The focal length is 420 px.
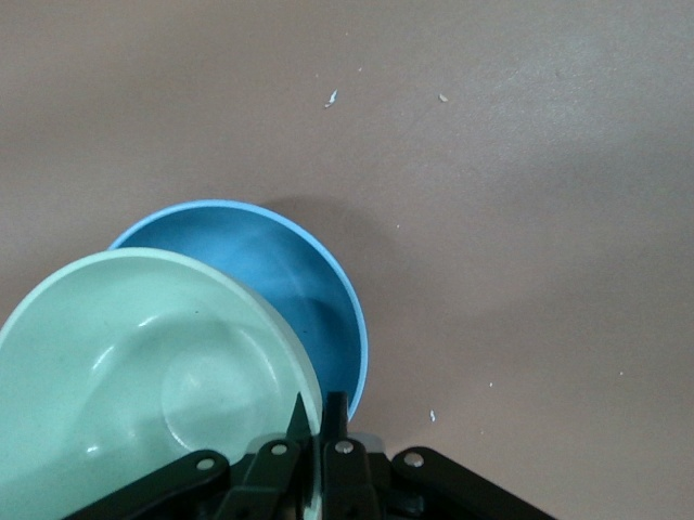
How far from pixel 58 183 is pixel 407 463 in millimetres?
248

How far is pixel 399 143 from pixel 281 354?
12.6 centimetres

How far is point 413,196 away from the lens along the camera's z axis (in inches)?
8.94

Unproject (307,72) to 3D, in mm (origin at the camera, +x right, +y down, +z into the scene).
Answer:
(-23, -102, 224)

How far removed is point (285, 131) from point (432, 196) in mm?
87

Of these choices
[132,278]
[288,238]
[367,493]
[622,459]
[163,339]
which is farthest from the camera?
[622,459]

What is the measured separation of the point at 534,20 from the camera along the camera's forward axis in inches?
8.37

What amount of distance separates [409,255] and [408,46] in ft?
0.362

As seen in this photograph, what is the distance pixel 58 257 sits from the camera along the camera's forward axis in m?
0.247

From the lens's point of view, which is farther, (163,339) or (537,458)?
(537,458)

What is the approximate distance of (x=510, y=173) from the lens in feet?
0.728

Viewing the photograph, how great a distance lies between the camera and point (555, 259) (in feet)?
0.738

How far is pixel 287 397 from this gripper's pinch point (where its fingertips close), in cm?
1.8

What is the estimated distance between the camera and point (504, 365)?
23.3cm

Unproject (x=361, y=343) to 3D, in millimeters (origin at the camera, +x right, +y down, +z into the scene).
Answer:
(6, 39, 197)

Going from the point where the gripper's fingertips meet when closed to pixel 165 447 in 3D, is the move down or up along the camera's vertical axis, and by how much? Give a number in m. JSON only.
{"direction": "down", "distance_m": 0.021}

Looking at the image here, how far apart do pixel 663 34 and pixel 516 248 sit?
12.8 centimetres

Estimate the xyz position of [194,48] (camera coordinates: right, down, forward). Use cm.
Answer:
(-8.5, -11.6, 22.7)

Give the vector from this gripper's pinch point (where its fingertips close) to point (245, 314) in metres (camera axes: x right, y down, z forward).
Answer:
(-0.031, -0.038, 0.006)

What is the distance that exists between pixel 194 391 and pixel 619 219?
0.228 m

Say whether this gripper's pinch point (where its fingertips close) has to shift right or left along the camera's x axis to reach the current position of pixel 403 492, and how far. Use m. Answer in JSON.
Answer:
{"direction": "right", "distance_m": 0.024}

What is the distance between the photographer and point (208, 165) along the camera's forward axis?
23.4 cm

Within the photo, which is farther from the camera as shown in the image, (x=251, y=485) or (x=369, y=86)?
(x=369, y=86)

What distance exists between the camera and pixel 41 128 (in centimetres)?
23.8

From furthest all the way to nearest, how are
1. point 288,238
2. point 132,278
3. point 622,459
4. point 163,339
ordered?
1. point 622,459
2. point 288,238
3. point 163,339
4. point 132,278

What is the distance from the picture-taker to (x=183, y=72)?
0.229 meters

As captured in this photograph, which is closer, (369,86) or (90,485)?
(90,485)
